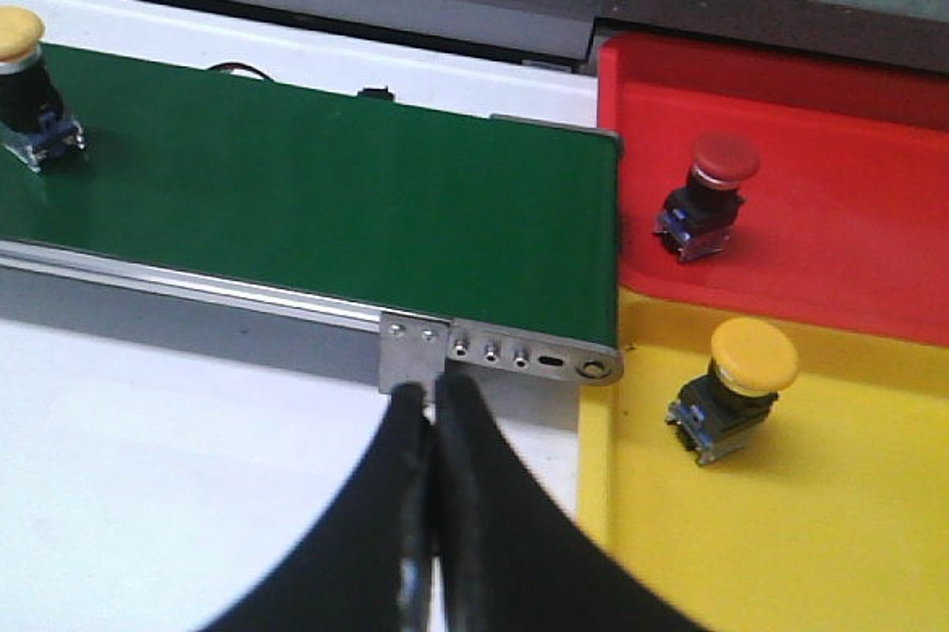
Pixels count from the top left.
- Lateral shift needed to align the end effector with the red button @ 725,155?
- 16 cm to the right
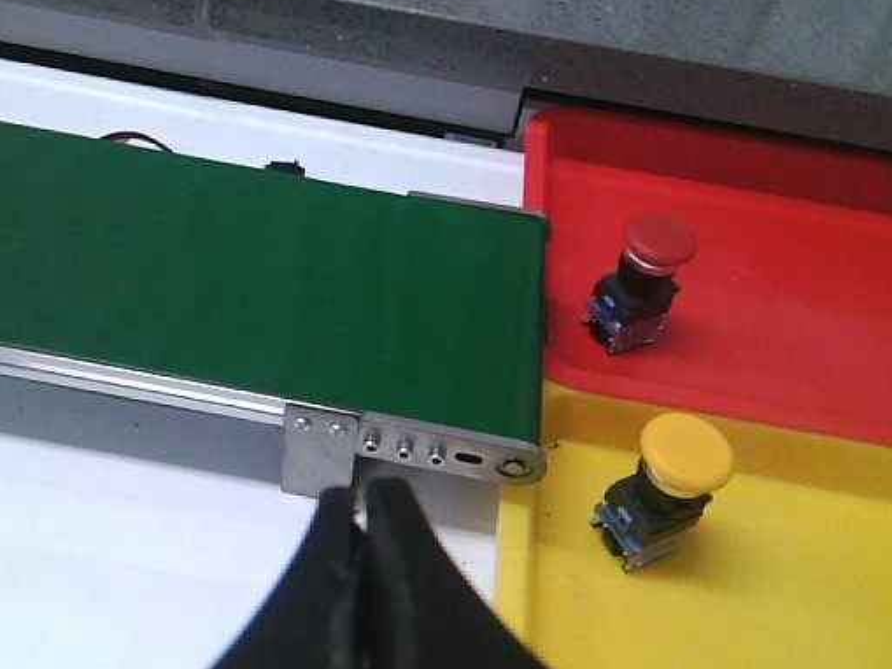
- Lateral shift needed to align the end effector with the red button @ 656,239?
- 15 cm to the right
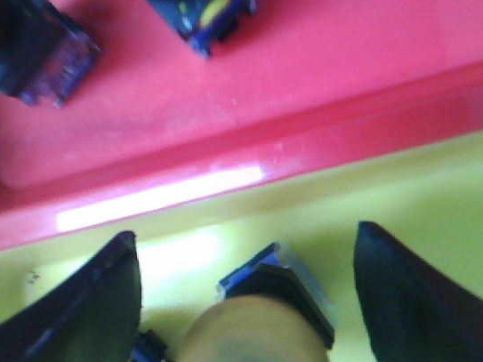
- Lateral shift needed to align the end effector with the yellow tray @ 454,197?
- 8 cm to the right
